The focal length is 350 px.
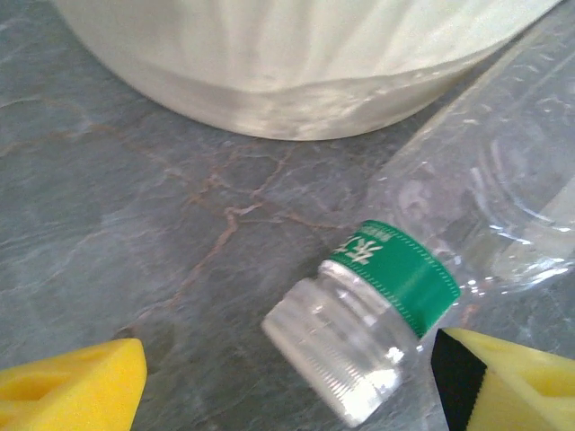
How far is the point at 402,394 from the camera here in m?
0.132

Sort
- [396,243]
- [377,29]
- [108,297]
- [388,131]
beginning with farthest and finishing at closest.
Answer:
[388,131] > [108,297] > [396,243] > [377,29]

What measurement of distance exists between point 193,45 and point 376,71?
4.9 cm

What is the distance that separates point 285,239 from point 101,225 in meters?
0.068

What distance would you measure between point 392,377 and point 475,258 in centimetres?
4.2

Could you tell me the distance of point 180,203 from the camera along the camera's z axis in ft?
0.445

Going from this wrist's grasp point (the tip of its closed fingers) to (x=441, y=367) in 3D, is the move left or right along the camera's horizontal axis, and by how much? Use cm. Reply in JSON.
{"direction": "right", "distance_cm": 3.9}

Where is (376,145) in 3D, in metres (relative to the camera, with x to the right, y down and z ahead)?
(0.041, -0.031, 0.155)

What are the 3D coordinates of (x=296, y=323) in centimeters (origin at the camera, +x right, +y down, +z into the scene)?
(0.4, 3.0, 9.8)

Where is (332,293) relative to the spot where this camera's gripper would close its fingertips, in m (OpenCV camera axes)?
(0.013, -0.013, 0.007)

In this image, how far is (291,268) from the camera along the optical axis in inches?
5.39

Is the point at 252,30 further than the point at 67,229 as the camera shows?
No

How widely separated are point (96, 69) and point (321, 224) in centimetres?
11.1

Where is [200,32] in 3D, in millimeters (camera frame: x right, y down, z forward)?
(-19, -43, 83)

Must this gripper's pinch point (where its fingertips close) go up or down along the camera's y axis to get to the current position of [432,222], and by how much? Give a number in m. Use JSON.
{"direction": "up", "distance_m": 0.033}

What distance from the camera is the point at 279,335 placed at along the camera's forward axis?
0.320ft

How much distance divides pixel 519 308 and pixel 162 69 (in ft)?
0.546

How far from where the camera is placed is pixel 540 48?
117 millimetres

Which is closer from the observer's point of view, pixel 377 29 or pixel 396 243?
pixel 377 29

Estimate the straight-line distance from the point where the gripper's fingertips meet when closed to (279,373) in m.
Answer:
0.041

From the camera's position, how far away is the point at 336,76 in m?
0.097

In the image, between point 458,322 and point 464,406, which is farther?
point 458,322

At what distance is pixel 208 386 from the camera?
0.123 meters

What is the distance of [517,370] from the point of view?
0.223 feet

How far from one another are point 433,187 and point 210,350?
0.094 metres

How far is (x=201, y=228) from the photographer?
0.135 meters

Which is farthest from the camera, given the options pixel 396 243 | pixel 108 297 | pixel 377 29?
pixel 108 297
